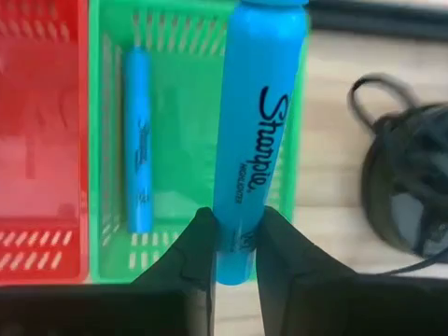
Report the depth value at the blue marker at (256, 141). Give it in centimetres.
approximately 7.7 centimetres

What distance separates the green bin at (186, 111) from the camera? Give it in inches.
approximately 8.4 inches

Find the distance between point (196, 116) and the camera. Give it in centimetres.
approximately 21.5 centimetres

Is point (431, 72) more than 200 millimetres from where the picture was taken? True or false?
true

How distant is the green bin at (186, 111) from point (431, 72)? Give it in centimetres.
approximately 20.2 centimetres

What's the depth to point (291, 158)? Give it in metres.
approximately 0.177 metres

